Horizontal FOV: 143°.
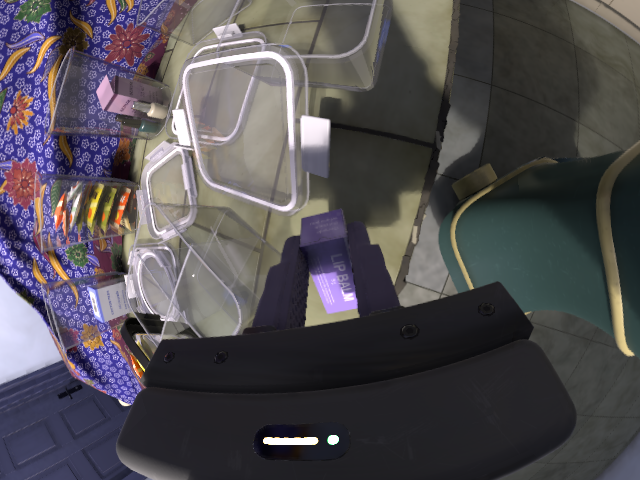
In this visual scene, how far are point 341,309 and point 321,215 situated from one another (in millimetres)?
66

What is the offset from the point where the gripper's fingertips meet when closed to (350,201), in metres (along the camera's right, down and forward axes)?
(0.021, -0.035, 0.062)

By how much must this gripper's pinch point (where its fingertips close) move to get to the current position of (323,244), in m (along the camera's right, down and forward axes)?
(-0.003, 0.000, -0.018)

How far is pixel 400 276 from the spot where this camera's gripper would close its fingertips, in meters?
0.088

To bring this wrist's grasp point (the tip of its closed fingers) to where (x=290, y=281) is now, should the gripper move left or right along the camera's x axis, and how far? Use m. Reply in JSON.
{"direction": "left", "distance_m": 0.017}

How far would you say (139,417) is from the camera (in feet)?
0.146

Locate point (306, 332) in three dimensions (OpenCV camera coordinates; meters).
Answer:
(-0.004, 0.024, 0.064)

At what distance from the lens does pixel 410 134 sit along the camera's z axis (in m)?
0.189

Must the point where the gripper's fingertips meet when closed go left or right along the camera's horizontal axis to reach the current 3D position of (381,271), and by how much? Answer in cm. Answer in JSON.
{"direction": "right", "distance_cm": 2.0}

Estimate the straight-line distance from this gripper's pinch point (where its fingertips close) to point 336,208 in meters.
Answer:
0.074

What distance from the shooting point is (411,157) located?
0.191m

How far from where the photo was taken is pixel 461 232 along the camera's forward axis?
1.791 feet

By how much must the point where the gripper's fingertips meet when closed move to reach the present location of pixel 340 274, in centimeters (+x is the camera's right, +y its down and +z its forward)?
(0.8, 1.8, -0.3)

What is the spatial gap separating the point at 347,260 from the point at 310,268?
2.2 cm

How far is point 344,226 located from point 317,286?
1.66 inches

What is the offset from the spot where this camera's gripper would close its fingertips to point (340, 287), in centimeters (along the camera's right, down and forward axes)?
(0.8, 2.7, 0.4)

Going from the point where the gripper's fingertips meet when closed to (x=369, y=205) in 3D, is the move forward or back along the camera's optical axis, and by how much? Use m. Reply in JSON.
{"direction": "forward", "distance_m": 0.057}

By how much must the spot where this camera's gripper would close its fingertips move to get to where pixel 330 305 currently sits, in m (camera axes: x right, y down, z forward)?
(0.003, 0.042, 0.015)

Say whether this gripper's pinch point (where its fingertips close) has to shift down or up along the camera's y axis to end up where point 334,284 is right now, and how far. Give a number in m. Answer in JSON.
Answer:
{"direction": "down", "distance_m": 0.025}

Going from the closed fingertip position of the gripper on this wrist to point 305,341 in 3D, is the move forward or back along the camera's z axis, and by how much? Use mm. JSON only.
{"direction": "back", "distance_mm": 91}
